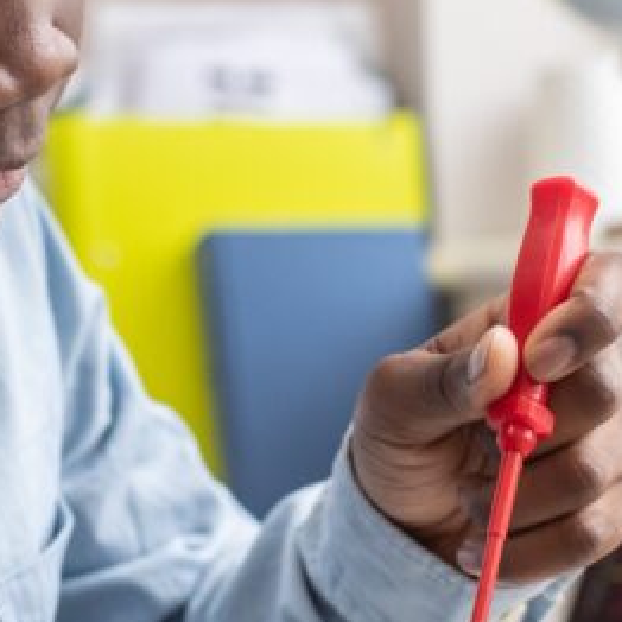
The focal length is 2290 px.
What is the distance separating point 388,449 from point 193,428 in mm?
1110

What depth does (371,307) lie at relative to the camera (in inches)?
75.8

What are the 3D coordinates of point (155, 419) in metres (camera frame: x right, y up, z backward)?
(-0.07, -0.05, -1.06)

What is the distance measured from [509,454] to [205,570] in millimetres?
315

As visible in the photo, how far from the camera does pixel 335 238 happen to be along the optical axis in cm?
193

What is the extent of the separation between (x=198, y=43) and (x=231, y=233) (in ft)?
0.86

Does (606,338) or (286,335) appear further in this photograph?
(286,335)

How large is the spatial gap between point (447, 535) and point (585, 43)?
4.67ft

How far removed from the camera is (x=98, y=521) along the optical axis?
3.30ft

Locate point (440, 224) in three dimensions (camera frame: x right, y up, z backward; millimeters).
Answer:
(121, 81, -2143)

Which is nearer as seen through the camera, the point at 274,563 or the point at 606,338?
the point at 606,338

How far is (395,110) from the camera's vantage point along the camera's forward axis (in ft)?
7.27

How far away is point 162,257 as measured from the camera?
1.92 m

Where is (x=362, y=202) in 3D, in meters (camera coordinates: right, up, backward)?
(0.05, 0.10, -2.02)

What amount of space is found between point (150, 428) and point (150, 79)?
1026 mm

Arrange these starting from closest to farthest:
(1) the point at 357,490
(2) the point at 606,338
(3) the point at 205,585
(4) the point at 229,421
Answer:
1. (2) the point at 606,338
2. (1) the point at 357,490
3. (3) the point at 205,585
4. (4) the point at 229,421

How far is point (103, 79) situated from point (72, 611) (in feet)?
3.65

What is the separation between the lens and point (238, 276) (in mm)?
1886

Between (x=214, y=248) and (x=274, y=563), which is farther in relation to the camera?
(x=214, y=248)

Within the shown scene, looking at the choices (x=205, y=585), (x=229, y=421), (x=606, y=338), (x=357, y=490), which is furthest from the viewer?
(x=229, y=421)

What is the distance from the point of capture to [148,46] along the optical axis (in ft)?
6.82

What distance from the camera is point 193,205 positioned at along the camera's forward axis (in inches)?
75.8

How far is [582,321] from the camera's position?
0.72 m
